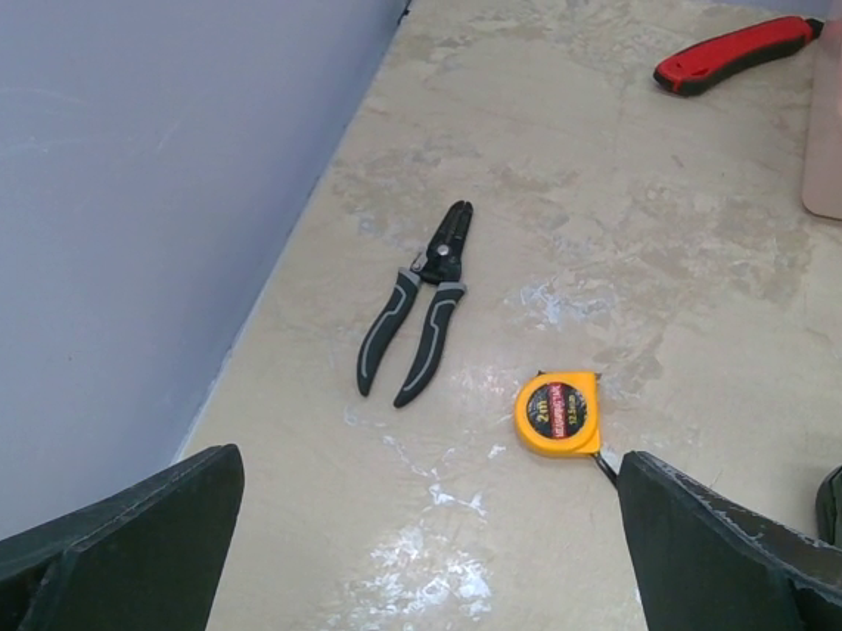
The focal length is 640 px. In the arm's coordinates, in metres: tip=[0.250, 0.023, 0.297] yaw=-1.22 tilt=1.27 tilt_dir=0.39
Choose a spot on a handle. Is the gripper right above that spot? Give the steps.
Handle: pixel (450, 291)
Going straight down, the gripper lands at: (495, 581)
Offset right in the picture ~ -0.030 m
Offset up in the picture ~ 0.206 m
Picture right, in the arm's axes = (cos(yaw), sin(yaw)) = (cos(-1.22), sin(-1.22)) = (0.344, -0.939)
Picture up, in the arm's axes = (-sin(yaw), cos(yaw)) = (0.939, 0.344)
Move = offset right * picture right + offset up * picture up = -0.030 * (0.344, -0.939) + 0.206 * (0.939, 0.344) = (0.183, 0.099) m
Target = tip + move = (0.250, 0.023) + (0.183, 0.099) = (0.433, 0.122) m
Distance to move = sqrt(0.183**2 + 0.099**2) = 0.208 m
Lined up (within 0.02 m)? 0.208 >= 0.02, so no
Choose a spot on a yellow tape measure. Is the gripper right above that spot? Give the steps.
Yellow tape measure: pixel (555, 406)
Going straight down, the gripper lands at: (495, 581)
Offset right in the picture ~ 0.043 m
Offset up in the picture ~ 0.109 m
Picture right, in the arm's axes = (cos(yaw), sin(yaw)) = (cos(-1.22), sin(-1.22)) = (0.344, -0.939)
Picture up, in the arm's axes = (-sin(yaw), cos(yaw)) = (0.939, 0.344)
Move = offset right * picture right + offset up * picture up = 0.043 * (0.344, -0.939) + 0.109 * (0.939, 0.344) = (0.117, -0.003) m
Target = tip + move = (0.250, 0.023) + (0.117, -0.003) = (0.367, 0.020) m
Distance to move = sqrt(0.117**2 + (-0.003)**2) = 0.117 m
Lined up (within 0.02 m)? 0.117 >= 0.02, so no
